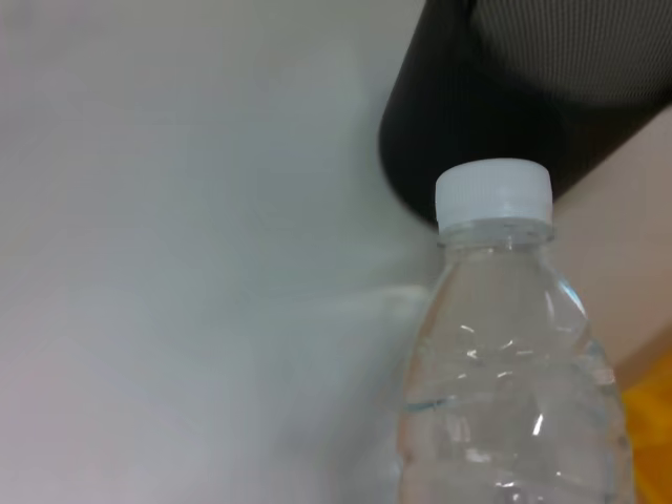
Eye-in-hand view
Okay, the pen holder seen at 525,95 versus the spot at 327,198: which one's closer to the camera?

The pen holder seen at 525,95.

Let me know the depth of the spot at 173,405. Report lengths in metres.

0.228 metres.

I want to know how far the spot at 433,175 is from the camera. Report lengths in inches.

8.8 inches.

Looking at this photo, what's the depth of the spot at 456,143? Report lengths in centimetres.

19.9 centimetres.

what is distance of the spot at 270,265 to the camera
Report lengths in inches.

9.8 inches.

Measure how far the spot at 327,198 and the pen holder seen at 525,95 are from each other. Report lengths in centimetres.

11.0 centimetres.

